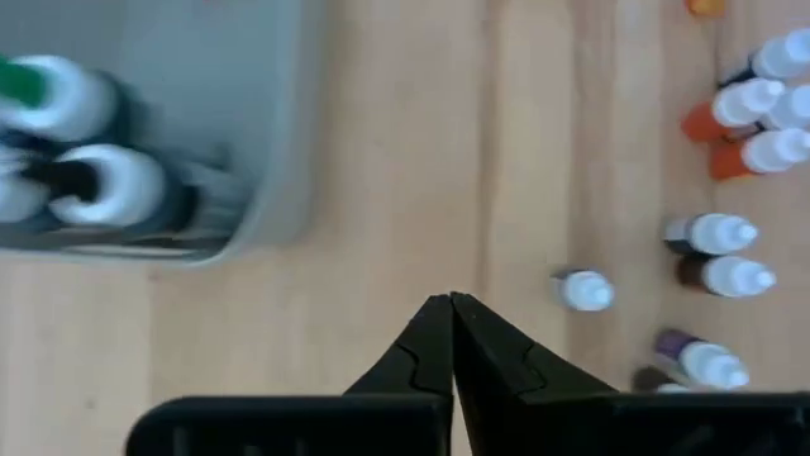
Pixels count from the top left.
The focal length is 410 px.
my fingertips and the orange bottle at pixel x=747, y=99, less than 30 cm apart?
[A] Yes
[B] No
A

